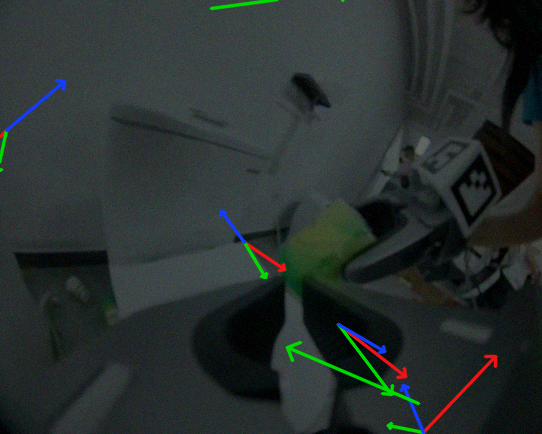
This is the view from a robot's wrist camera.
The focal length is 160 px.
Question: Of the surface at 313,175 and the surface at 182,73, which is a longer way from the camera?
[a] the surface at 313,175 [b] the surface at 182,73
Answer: [a]

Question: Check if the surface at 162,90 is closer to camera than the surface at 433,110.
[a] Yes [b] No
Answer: [a]

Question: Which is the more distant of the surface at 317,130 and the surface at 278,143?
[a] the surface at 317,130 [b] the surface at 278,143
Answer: [a]

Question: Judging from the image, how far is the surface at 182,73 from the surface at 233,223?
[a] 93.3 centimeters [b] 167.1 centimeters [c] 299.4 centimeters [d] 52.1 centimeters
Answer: [d]

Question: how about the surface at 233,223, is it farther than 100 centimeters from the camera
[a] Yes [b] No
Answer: [b]

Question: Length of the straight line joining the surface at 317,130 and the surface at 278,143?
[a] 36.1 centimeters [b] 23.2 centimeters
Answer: [a]

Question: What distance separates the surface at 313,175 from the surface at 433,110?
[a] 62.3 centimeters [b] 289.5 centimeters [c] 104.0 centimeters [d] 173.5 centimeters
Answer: [b]

